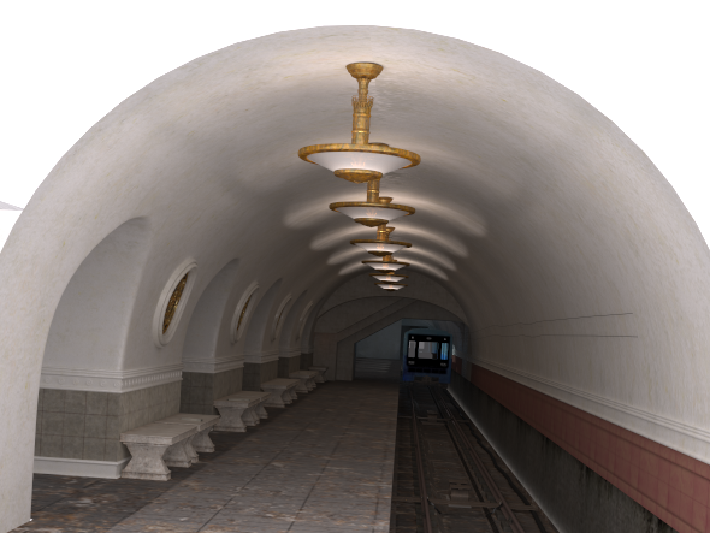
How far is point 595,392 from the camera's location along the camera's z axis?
13298 mm

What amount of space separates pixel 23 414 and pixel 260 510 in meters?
2.68

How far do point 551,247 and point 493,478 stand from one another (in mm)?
9674

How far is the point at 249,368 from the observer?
23960 mm

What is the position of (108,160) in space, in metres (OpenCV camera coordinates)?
(-1.98, -0.85, 8.59)

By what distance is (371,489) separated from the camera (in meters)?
12.4

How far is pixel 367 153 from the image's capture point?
8430mm

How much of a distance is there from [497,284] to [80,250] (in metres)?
13.2

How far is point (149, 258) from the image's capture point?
11.8m

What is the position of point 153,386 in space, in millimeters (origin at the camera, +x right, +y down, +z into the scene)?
(-2592, 1544, 13583)

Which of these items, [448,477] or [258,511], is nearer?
[258,511]

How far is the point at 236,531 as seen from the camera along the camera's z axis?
30.6ft

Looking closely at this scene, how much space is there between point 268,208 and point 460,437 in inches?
637

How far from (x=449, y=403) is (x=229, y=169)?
114 feet

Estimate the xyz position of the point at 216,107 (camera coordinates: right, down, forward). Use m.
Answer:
(-1.19, -1.35, 9.17)

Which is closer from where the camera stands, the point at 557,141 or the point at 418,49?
the point at 418,49

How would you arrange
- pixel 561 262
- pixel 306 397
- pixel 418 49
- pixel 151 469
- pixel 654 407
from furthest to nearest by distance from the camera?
pixel 306 397 > pixel 561 262 > pixel 151 469 > pixel 654 407 > pixel 418 49

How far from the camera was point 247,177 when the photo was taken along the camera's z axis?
1247cm

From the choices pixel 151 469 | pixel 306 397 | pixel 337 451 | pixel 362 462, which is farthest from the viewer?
pixel 306 397

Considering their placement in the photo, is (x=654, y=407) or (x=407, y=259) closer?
(x=654, y=407)

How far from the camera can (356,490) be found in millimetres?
12199

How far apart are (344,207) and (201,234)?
6.93 ft

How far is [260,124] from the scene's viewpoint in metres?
10.4
